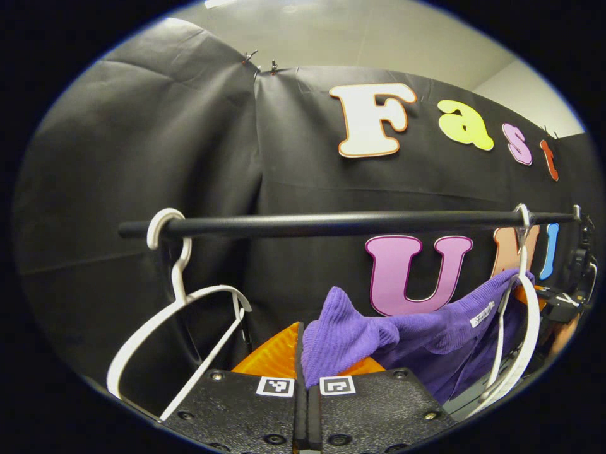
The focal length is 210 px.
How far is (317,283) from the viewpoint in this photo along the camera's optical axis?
0.491 meters

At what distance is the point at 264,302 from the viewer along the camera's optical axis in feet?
1.611

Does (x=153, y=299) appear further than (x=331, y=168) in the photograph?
No

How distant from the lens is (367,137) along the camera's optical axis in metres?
0.490

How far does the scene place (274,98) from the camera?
1.793 feet

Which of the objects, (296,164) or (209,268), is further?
(296,164)

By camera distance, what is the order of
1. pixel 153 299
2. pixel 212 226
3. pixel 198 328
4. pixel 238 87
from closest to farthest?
pixel 212 226
pixel 153 299
pixel 198 328
pixel 238 87

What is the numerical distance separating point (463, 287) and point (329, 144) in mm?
608

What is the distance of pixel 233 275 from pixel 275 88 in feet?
2.298

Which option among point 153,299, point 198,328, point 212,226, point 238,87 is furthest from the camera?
point 238,87

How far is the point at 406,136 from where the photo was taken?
46.2cm

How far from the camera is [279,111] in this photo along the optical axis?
0.536m

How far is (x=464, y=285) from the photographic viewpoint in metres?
0.421

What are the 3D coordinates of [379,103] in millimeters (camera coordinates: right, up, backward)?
(225, 424, -469)

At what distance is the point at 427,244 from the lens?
460 mm

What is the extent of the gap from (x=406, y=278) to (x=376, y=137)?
0.444 metres

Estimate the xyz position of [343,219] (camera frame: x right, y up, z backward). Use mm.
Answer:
(25, 5, -124)

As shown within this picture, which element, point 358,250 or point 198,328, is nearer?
point 198,328

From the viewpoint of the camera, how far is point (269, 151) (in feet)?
1.702

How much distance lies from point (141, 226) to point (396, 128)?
0.606 metres

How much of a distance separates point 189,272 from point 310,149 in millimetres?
456

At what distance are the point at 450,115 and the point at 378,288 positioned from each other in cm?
66.5

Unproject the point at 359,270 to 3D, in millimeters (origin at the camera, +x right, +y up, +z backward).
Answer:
(145, -128, -493)
